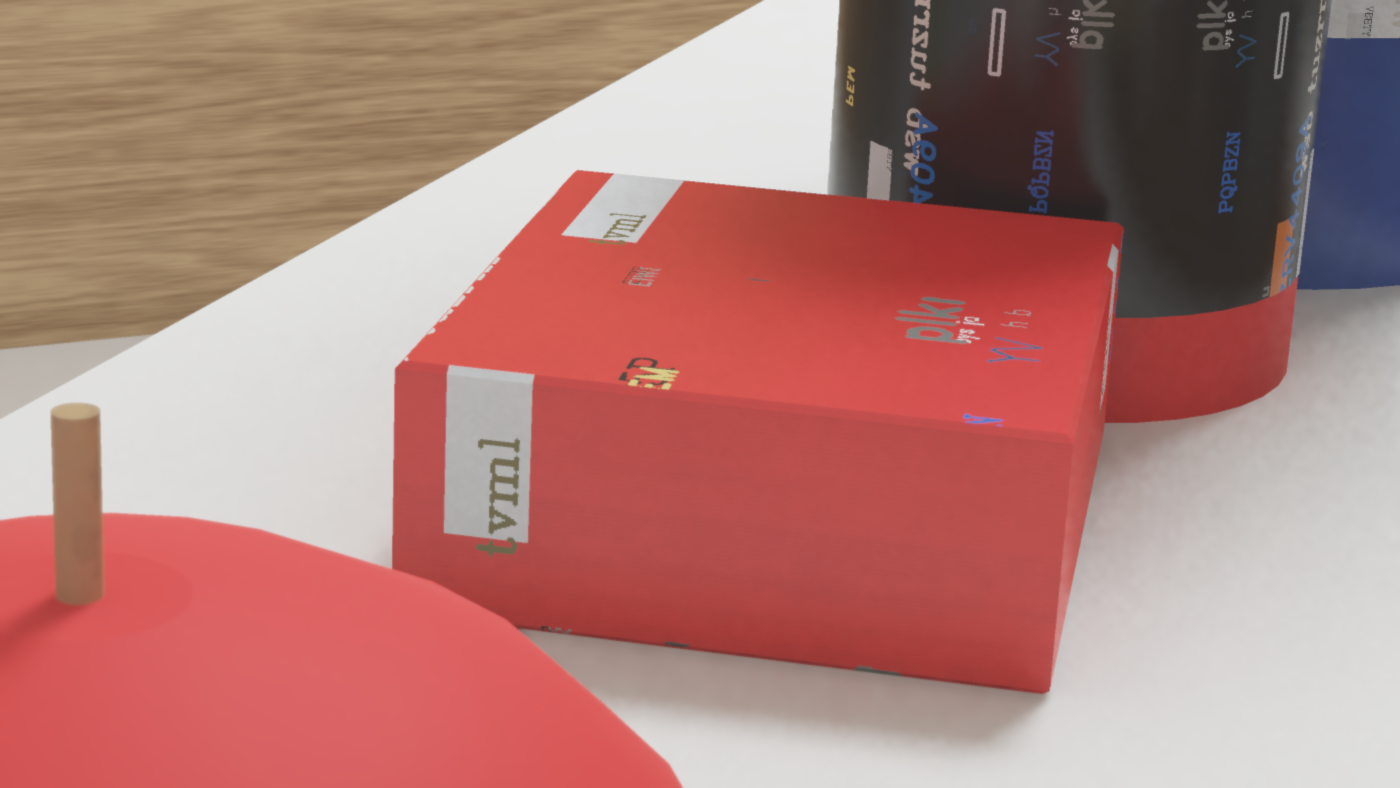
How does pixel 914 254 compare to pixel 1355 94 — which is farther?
pixel 1355 94

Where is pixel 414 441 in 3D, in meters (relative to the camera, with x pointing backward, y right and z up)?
(-0.330, -0.031, -0.005)

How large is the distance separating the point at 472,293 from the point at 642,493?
0.127 ft

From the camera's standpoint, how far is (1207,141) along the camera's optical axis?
1.303 feet

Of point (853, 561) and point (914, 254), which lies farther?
point (914, 254)

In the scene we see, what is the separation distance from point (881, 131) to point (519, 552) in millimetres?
104

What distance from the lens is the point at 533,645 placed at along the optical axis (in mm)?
170

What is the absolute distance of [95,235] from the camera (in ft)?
8.65

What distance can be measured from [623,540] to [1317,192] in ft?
0.58

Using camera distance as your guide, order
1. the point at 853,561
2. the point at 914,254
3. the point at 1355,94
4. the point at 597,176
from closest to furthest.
1. the point at 853,561
2. the point at 914,254
3. the point at 597,176
4. the point at 1355,94

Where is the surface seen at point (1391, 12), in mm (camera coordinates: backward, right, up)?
(-456, 105, 58)

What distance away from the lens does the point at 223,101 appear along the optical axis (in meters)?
2.65

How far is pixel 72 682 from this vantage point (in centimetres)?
14.8

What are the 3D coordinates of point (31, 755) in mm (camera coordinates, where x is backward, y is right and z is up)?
(-143, -32, -17)

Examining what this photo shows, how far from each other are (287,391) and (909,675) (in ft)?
0.37

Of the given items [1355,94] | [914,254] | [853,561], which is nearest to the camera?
[853,561]

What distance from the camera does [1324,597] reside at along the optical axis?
355 mm

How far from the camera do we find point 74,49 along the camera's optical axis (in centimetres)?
257.5

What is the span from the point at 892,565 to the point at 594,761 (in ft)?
0.55

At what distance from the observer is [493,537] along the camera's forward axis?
332 mm

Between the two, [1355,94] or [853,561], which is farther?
[1355,94]

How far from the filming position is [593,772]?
0.519 ft
